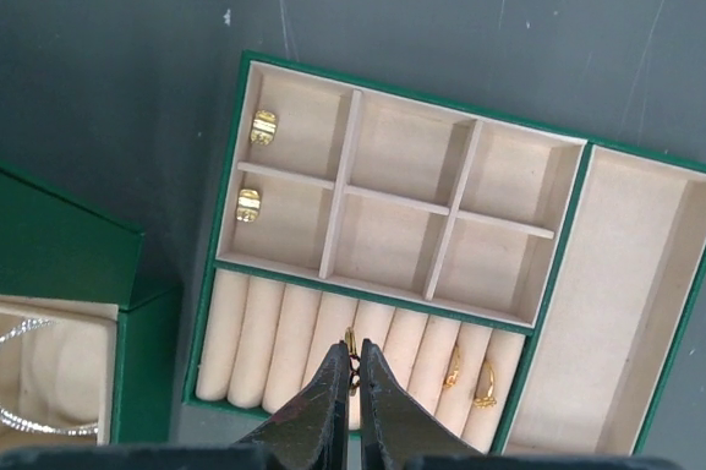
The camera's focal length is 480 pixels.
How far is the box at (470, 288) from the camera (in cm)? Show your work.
Real size ≈ 21.4 cm
Edges: (213, 225), (678, 340)
Size in pixels = √((678 − 213)² + (340 − 225)²) = 479 px
Distance from the camera = focal length × real size / size in pixels = 480 × 21.4 / 479 = 21.4 cm
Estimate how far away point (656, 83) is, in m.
0.22
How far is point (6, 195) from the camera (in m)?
0.10
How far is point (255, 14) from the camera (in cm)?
20.9
